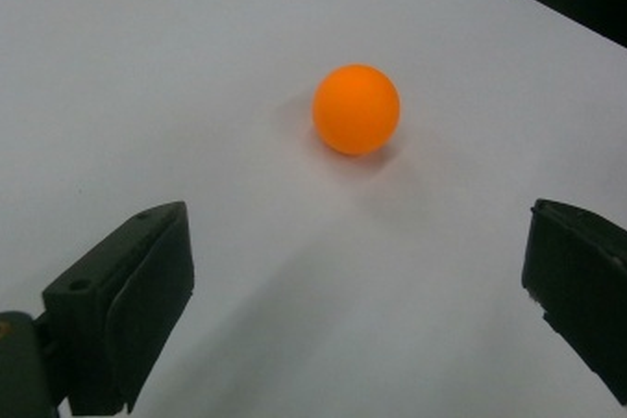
| breadth of the ball seen at (356, 110) (inches) | 1.5 |
| camera depth of the ball seen at (356, 110) (inches) | 6.6 |
